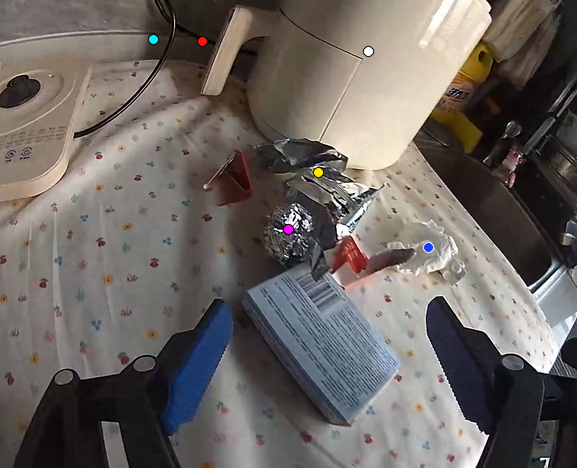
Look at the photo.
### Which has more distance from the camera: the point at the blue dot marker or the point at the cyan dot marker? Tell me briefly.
The point at the cyan dot marker.

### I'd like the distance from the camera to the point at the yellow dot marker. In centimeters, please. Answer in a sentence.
The depth is 25.8 centimeters.

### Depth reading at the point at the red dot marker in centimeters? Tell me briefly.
Maybe 37.0 centimeters.

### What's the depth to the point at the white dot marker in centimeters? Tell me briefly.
Somewhere near 23.2 centimeters.

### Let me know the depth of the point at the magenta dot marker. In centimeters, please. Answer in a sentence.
The camera is 22.3 centimeters from the point at the magenta dot marker.

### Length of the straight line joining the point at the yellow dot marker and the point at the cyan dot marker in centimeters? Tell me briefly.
Around 32.6 centimeters, point to point.

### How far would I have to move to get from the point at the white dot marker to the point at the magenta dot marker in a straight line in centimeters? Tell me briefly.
approx 17.3 centimeters

